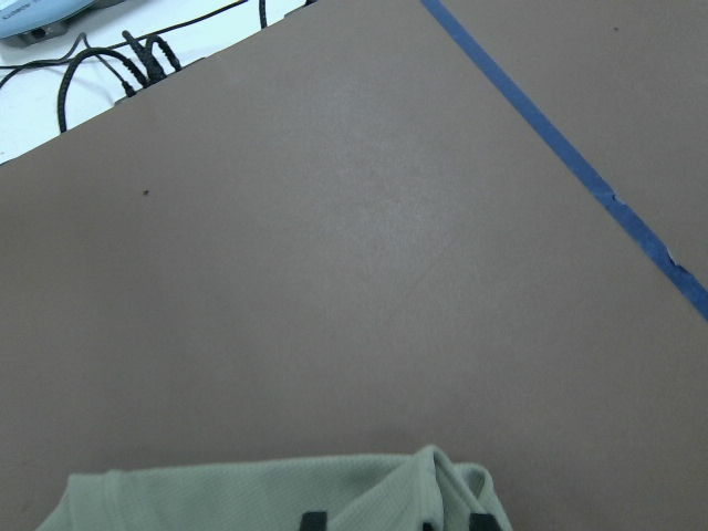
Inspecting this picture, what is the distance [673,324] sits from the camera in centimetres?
23.1

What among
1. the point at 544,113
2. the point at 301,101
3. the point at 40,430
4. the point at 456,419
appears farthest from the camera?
the point at 301,101

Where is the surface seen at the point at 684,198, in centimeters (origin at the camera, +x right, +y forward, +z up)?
(16.4, 25.4, 3.2)

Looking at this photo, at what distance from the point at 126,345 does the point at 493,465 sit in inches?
7.52

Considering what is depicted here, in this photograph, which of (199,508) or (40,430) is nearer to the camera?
(199,508)

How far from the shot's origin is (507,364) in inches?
9.25

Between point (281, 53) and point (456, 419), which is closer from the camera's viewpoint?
point (456, 419)

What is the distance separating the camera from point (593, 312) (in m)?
0.238

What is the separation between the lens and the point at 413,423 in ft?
0.757

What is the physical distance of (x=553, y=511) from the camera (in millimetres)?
209

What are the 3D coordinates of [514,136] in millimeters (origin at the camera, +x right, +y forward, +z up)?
(89, 284, 71)

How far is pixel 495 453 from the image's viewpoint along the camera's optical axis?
22.1cm

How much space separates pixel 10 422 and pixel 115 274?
0.295 ft

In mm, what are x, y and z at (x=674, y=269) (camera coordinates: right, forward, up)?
(150, 241, -3)

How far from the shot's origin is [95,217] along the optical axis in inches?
12.04

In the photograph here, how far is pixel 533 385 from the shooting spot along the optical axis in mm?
230

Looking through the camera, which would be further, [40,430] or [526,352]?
[40,430]

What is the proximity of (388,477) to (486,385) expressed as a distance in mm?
67

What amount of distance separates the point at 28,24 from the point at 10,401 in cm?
43.1

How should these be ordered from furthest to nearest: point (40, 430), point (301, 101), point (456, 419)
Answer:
point (301, 101) > point (40, 430) > point (456, 419)

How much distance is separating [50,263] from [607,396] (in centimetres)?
30.2

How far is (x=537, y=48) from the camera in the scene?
1.004 feet

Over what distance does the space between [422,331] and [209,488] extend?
121mm
